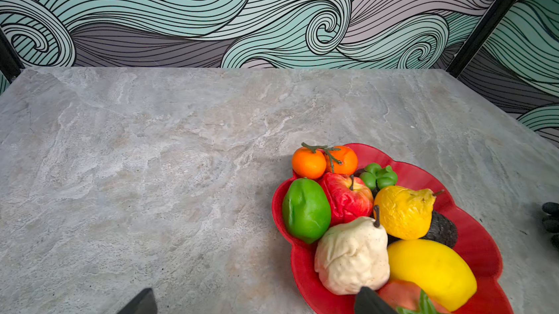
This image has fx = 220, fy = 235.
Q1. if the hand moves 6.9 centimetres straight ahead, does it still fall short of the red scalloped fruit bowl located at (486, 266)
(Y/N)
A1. Y

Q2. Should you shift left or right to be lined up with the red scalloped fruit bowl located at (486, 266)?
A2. right

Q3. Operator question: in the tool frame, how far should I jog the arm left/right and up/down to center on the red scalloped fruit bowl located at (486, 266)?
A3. 25.7 centimetres right, 11.3 centimetres down

